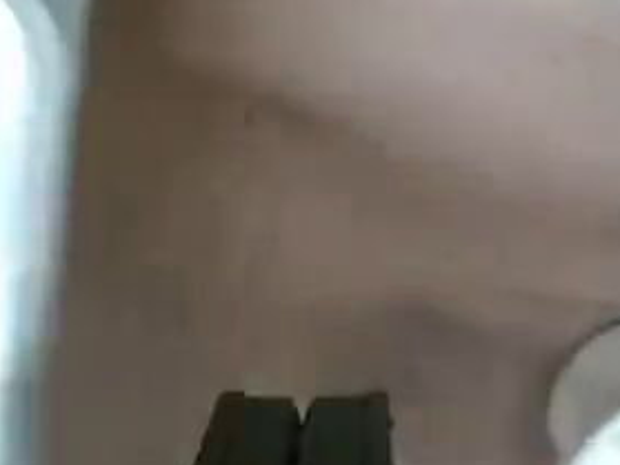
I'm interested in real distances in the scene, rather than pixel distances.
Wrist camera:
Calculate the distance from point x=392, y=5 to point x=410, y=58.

about 0.023 m

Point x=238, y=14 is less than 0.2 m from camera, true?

no

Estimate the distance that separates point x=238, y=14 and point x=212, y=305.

about 0.131 m

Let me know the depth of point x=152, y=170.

about 0.385 m

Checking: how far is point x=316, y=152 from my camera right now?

about 0.369 m

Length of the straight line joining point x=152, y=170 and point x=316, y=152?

about 0.075 m

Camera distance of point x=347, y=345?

about 0.389 m

